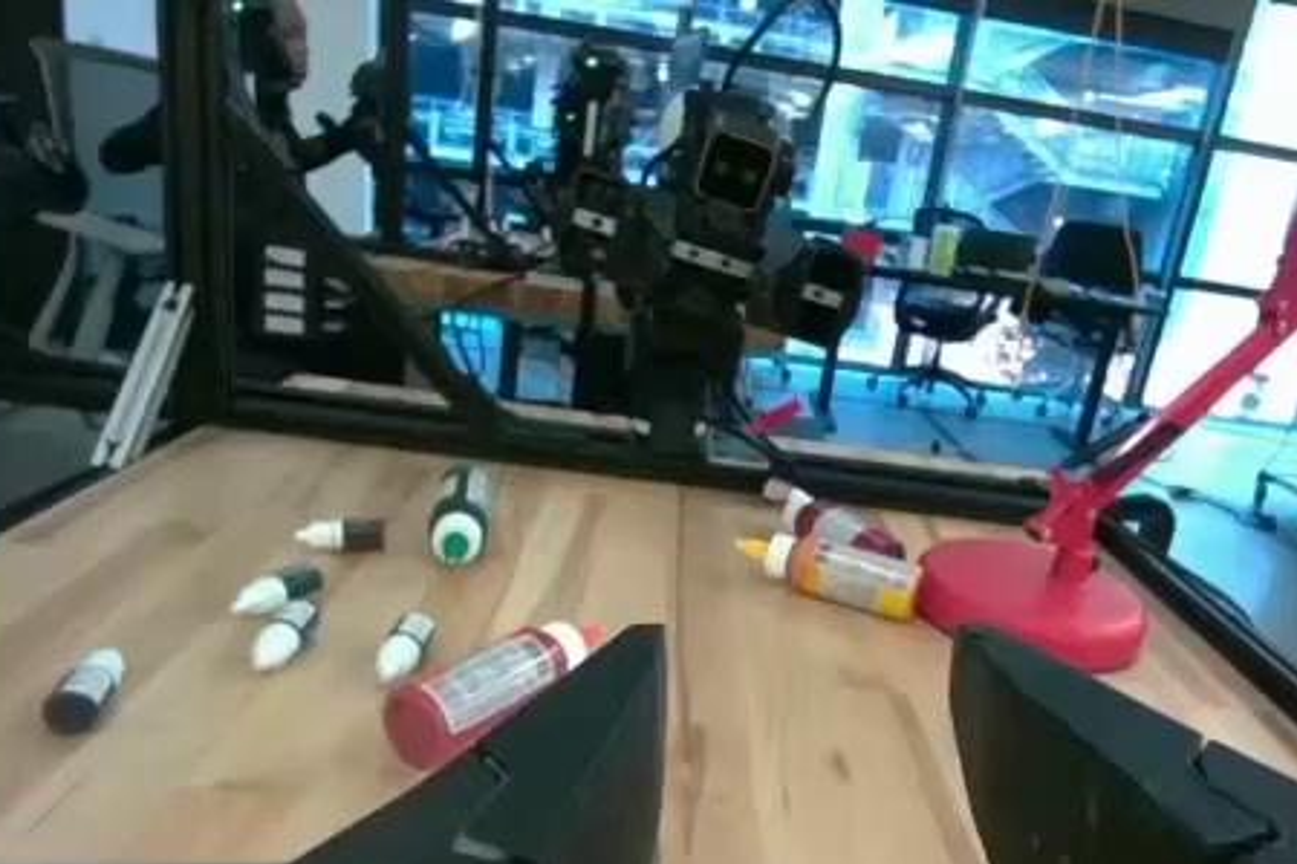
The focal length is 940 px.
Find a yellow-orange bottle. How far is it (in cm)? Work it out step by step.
Position in the image: (844, 576)
Opposite edges: (737, 544), (915, 595)
Size in pixels = √((915 - 737)² + (595 - 544)²) = 185 px
Actual size ≈ 12.3 cm
Depth = focal length · actual size / size in pixels = 940 · 12.3 / 185 = 62.5 cm
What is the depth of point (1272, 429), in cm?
437.7
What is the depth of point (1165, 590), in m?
0.676
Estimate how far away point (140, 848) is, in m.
0.312
